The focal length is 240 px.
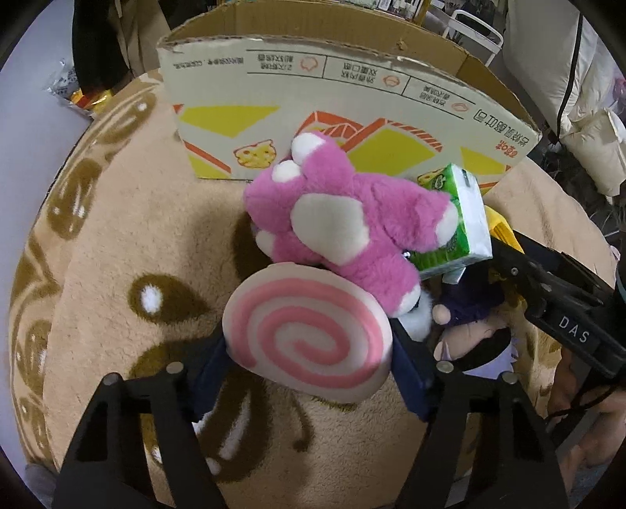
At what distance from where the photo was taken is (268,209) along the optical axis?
0.132 m

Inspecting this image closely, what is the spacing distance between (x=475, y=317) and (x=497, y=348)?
28 millimetres

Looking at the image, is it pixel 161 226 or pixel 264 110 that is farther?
pixel 161 226

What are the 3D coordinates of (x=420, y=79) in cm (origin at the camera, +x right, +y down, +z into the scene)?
(5.4, -8.5, 8.4)

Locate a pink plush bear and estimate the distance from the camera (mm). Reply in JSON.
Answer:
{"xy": [340, 219], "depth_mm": 108}

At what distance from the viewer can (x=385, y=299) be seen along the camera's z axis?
0.340 feet

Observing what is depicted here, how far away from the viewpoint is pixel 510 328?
122 mm

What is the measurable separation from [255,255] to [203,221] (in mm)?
46

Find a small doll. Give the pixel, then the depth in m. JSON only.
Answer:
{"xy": [470, 325], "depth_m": 0.126}

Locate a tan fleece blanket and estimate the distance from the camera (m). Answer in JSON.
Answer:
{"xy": [129, 235], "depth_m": 0.148}

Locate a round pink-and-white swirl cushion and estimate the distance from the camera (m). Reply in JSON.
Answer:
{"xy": [307, 333], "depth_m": 0.094}

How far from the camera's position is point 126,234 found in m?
0.148

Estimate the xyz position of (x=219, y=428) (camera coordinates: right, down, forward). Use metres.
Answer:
(-0.060, 0.115, 0.122)

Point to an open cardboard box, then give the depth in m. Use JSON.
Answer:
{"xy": [333, 118], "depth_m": 0.116}

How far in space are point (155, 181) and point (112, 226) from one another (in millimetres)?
54

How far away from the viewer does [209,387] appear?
75mm

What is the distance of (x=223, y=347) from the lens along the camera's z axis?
93mm

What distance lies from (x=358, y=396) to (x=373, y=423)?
0.242ft

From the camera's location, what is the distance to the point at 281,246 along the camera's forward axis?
0.135 m

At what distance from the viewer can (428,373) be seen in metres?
0.070

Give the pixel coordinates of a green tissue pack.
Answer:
[458, 223]

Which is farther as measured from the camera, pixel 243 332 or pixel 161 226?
pixel 161 226

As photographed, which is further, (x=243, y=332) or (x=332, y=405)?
(x=332, y=405)
